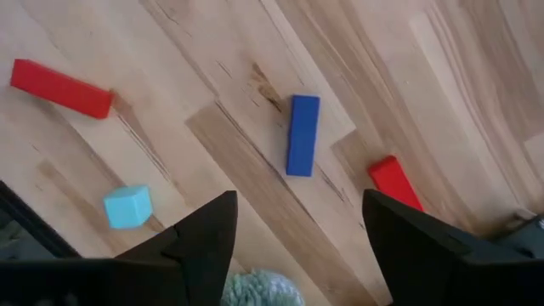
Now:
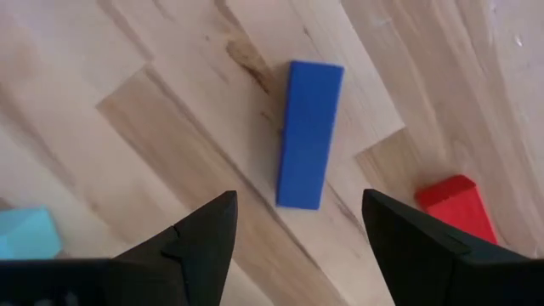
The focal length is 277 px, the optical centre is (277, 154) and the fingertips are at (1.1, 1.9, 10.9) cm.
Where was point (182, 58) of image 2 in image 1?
[235, 95]
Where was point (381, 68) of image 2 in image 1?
[340, 97]
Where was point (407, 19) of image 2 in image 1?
[350, 72]
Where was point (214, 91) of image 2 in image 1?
[252, 112]
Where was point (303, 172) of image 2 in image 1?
[301, 154]
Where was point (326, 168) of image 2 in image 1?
[314, 154]
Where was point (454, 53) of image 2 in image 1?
[377, 89]
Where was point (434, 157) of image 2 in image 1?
[375, 145]
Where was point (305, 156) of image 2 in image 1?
[302, 145]
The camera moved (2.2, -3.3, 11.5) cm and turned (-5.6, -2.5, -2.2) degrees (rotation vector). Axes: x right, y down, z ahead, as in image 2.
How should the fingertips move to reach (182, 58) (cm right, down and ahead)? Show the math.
In image 1: (235, 95)
Lens distortion: small
Without the rotation = (235, 95) rotated by (5.6, 2.5, 2.2) degrees = (249, 65)
Shift in x = 249 - 182 = 67 px
Pixels from centre = 249 - 277 = -28 px
Depth = (focal length * move right - pixels from centre * move ahead) / shift = (277 * 2.2 - (-28) * 11.5) / 67 = (609.4 - (-322)) / 67 = 931.4 / 67 = 13.9 cm
Right of the camera = (x - centre x) * depth / focal length = (182 - 277) * 13.9 / 277 = -4.8 cm
Down from the camera = (y - centre y) * depth / focal length = (58 - 154) * 13.9 / 277 = -4.8 cm
Offset = (right, down, depth) - fingertips = (-4.8, -4.8, 13.9) - (1.1, 1.9, 10.9) = (-5.9, -6.7, 3.0) cm
Would the fingertips close on that exact spot? no
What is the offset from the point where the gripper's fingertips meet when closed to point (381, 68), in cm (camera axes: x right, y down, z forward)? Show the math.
In image 1: (340, 97)
Lens distortion: small
Without the rotation = (340, 97) rotated by (5.6, 2.5, 2.2) degrees = (357, 70)
Shift in x = 357 - 381 = -24 px
Pixels from centre = 357 - 277 = 80 px
Depth = (focal length * move right - pixels from centre * move ahead) / shift = (277 * 2.2 - 80 * 11.5) / (-24) = (609.4 - 920) / (-24) = -310.6 / (-24) = 12.9 cm
Right of the camera = (x - centre x) * depth / focal length = (381 - 277) * 12.9 / 277 = 4.8 cm
Down from the camera = (y - centre y) * depth / focal length = (68 - 154) * 12.9 / 277 = -4.0 cm
Offset = (right, down, depth) - fingertips = (4.8, -4.0, 12.9) - (1.1, 1.9, 10.9) = (3.7, -5.9, 2.0) cm
Would the fingertips close on that exact spot? no
